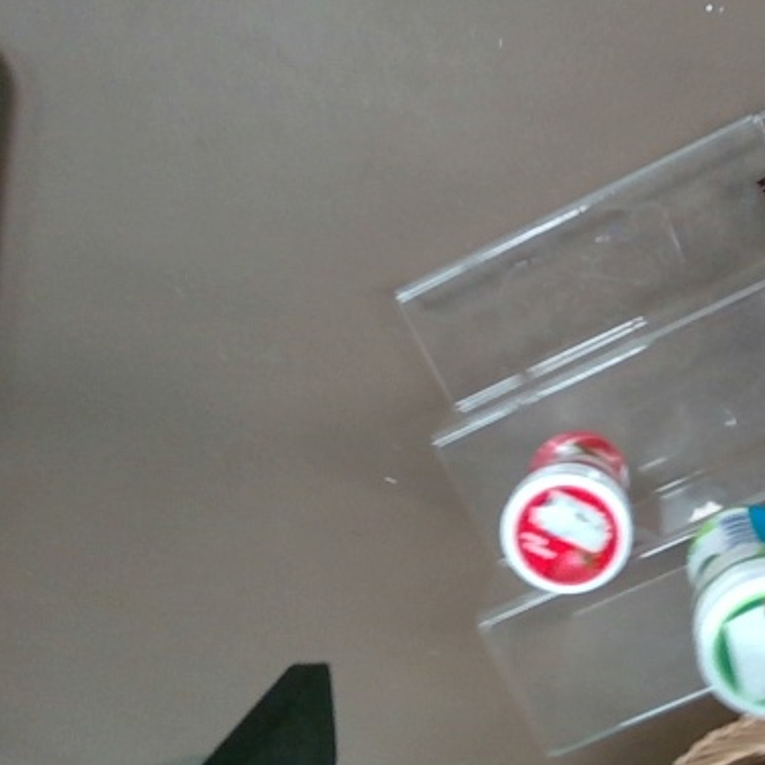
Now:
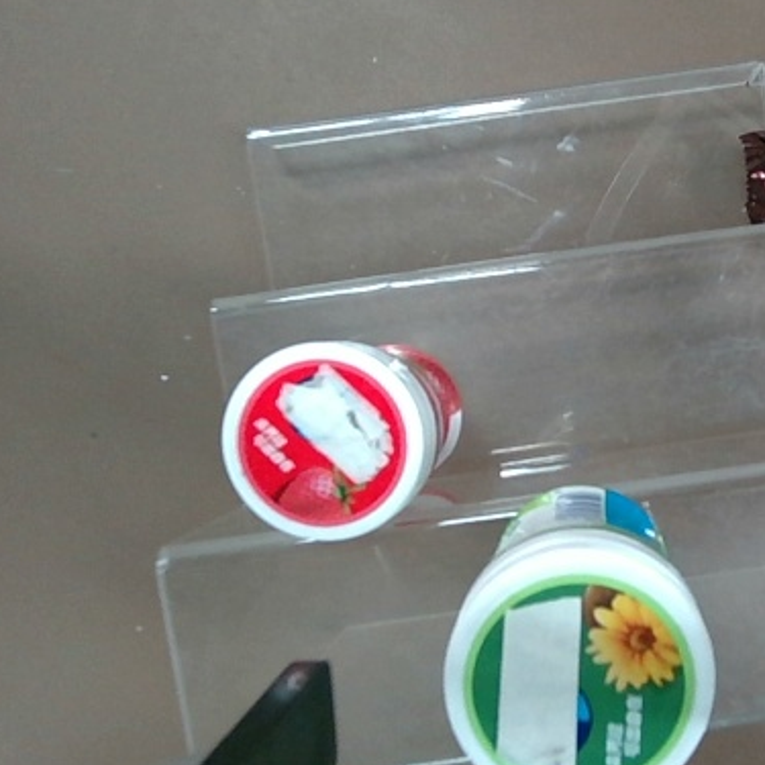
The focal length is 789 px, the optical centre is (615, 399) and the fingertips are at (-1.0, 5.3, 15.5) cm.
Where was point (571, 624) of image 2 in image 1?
[761, 621]
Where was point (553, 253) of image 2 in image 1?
[651, 330]
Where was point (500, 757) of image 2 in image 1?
[745, 696]
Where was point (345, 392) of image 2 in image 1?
[571, 502]
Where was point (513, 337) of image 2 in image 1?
[642, 401]
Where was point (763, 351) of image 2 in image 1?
out of view
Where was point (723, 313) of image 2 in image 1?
out of view
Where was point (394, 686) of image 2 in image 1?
[647, 659]
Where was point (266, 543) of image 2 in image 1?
[546, 599]
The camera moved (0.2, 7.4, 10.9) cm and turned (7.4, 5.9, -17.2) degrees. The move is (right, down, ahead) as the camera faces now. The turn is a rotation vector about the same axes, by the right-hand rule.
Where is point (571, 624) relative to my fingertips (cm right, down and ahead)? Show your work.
Same point in image 1: (761, 621)
Lens distortion: small
With the camera's turn undone = (761, 621) rotated by (-7.4, -5.9, 17.2) degrees = (594, 755)
Parallax in y = 755 − 624 = 131 px
Pixels from centre = 755 − 399 = 356 px
Depth = (focal length × move down − pixels from centre × move ahead) / parallax = (789 × 7.4 − 356 × 10.9) / 131 = (5838.6 − 3880.4) / 131 = 1958.2 / 131 = 14.9 cm
Right of the camera = (x − centre x) × depth / focal length = (571 − 615) × 14.9 / 789 = -0.8 cm
Down from the camera = (y − centre y) × depth / focal length = (624 − 399) × 14.9 / 789 = 4.2 cm
From the fingertips = (right, down, depth) − fingertips = (-0.8, 4.2, 14.9) − (-1.0, 5.3, 15.5) = (0.2, -1.1, -0.6) cm
Between the fingers? maybe
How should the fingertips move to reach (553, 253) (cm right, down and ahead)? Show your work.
Same point in image 1: (651, 330)
Lens distortion: small
With the camera's turn undone = (651, 330) rotated by (-7.4, -5.9, 17.2) degrees = (574, 432)
Parallax in y = 432 − 253 = 179 px
Pixels from centre = 432 − 399 = 33 px
Depth = (focal length × move down − pixels from centre × move ahead) / parallax = (789 × 7.4 − 33 × 10.9) / 179 = (5838.6 − 359.7) / 179 = 5478.9 / 179 = 30.6 cm
Right of the camera = (x − centre x) × depth / focal length = (553 − 615) × 30.6 / 789 = -2.4 cm
Down from the camera = (y − centre y) × depth / focal length = (253 − 399) × 30.6 / 789 = -5.7 cm
From the fingertips = (right, down, depth) − fingertips = (-2.4, -5.7, 30.6) − (-1.0, 5.3, 15.5) = (-1.4, -11.0, 15.1) cm
Between the fingers? no
